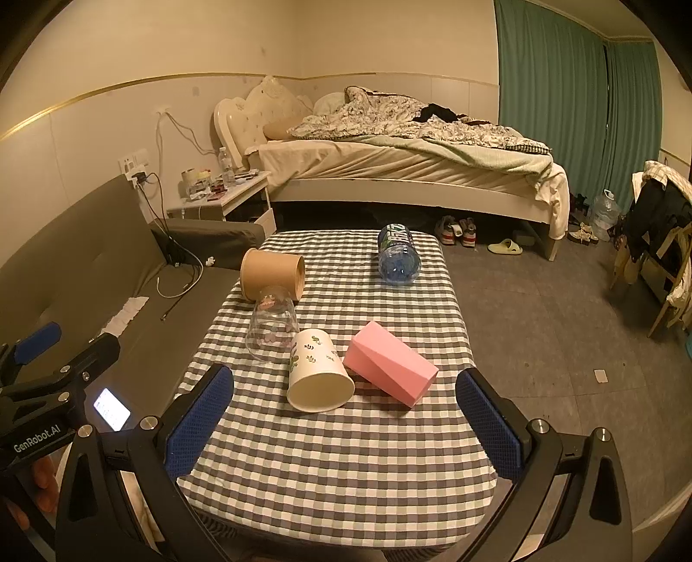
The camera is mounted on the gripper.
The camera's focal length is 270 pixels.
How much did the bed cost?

The photo doesn't show what the bed cost, so I can't tell.

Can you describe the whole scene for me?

This is a bedroom with a cloth-covered table in the foreground holding several cups, a bottle and a pink object. Behind it are an unmade bed and a small bedside table, with a dark sofa on the left and curtains on the right. The jaws of a gripper reach in from the bottom of the view.

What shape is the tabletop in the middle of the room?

The tabletop is roughly rectangular with rounded corners.

Quick one: depth of the spot at [388, 99]? Reply in plain English.

It's about 1621 millimetres away.

Estimate the camera's range to the bed at [410, 167]. Reply in plain English.

1282 millimetres.

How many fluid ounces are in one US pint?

There are 16 US fluid ounces in one US pint.

Camera distance of the checked table at [328, 466]? Reply in plain English.

It's 234 millimetres away.

What's the camera's distance to the brown paper cup at [272, 275]? Reply in plain English.

That's 390 millimetres.

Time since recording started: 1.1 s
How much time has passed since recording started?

1.1 seconds

